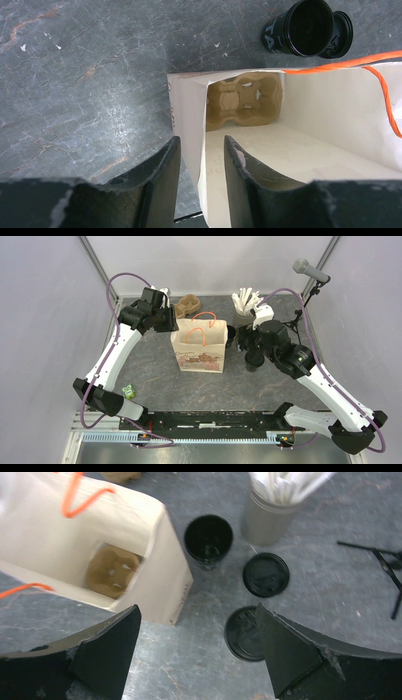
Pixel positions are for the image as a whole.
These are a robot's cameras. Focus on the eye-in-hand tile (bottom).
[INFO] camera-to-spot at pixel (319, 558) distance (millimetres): 449
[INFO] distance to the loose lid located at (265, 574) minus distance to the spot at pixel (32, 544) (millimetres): 130
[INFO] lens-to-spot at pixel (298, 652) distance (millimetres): 86
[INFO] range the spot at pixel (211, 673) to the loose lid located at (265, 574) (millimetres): 231
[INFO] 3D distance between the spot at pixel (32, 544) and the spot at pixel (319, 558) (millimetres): 529
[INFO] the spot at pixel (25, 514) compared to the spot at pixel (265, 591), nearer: spot at pixel (25, 514)
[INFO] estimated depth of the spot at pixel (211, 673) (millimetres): 411
